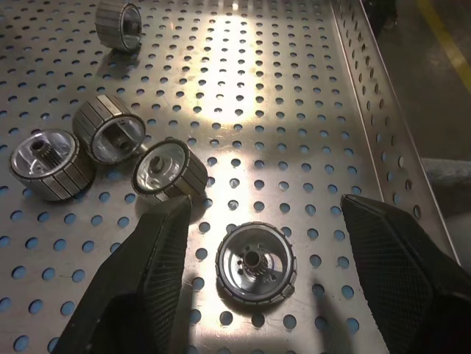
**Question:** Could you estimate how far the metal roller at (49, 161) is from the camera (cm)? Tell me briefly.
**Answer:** Looks like 15cm.

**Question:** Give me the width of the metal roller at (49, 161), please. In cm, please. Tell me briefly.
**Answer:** 4cm wide.

